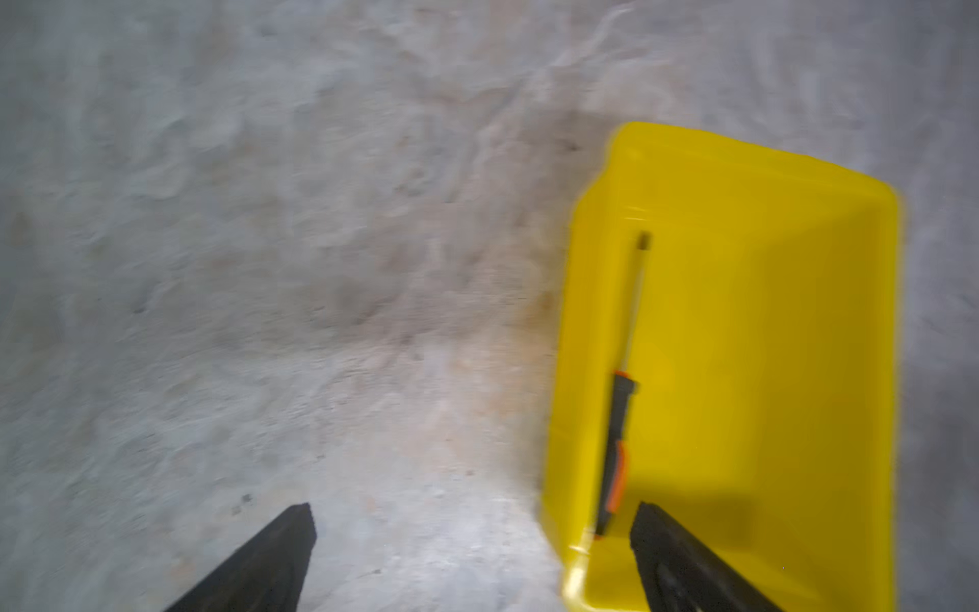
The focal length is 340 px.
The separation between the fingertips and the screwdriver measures 16 cm.
